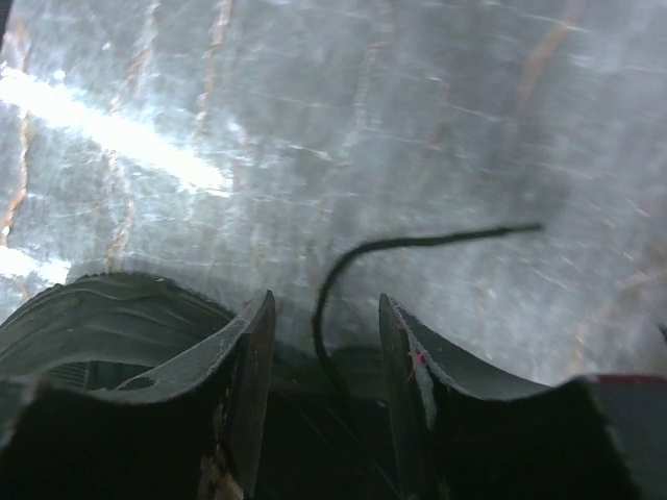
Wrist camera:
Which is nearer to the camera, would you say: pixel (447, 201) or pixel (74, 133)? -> pixel (74, 133)
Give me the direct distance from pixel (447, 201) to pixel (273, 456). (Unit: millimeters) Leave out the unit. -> 126
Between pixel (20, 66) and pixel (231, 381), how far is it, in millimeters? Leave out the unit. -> 145
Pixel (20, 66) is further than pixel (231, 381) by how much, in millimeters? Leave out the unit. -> 59
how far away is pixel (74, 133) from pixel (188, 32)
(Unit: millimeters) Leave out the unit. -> 60
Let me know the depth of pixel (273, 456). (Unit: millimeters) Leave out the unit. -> 138
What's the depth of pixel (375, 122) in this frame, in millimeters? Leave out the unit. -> 168
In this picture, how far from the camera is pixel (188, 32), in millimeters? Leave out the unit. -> 148
